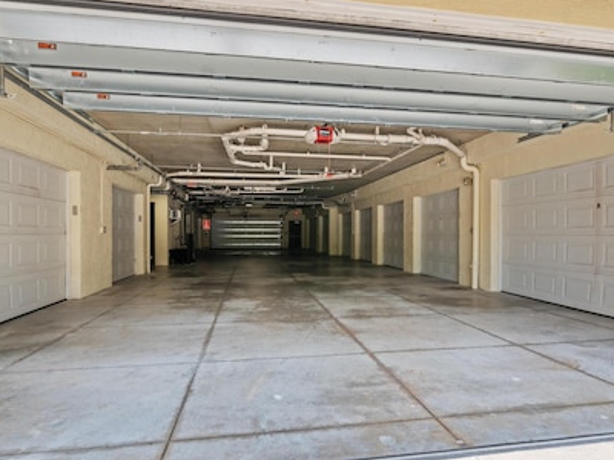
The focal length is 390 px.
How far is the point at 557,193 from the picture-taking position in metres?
5.42

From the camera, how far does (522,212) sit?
613 centimetres

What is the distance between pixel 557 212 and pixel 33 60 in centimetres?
616

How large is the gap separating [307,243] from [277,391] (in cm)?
1959

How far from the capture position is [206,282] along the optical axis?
27.0 feet

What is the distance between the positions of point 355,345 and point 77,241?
4763 millimetres

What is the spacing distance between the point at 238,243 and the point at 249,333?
17.3 metres

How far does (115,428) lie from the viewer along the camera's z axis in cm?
209

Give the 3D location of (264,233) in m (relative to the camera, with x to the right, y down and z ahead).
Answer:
(-2.28, 0.21, 21.18)

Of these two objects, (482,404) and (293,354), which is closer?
(482,404)

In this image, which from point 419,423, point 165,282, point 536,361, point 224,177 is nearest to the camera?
point 419,423

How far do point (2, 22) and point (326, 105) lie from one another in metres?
2.40

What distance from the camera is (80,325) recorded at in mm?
4356

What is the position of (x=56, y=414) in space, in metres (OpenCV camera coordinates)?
(-1.43, 1.06, 2.25)

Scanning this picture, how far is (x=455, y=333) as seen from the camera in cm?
396

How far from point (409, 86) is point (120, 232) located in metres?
7.19

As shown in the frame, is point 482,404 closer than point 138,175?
Yes

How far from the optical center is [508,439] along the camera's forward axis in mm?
1911

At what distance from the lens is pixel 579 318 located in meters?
4.64

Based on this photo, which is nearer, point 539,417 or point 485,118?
point 539,417

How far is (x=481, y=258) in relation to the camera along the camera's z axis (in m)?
6.91

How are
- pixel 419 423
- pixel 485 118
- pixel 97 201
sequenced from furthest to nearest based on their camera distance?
pixel 97 201 > pixel 485 118 > pixel 419 423

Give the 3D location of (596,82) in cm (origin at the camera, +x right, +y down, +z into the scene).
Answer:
(213, -109, 281)
